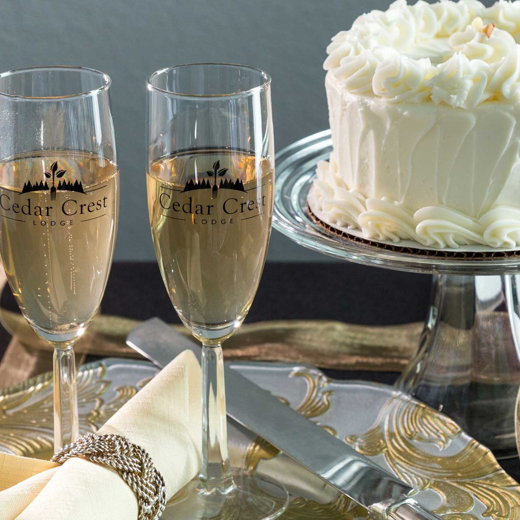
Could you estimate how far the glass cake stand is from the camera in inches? 31.7
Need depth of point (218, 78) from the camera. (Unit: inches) 26.1
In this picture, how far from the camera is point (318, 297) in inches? 38.1
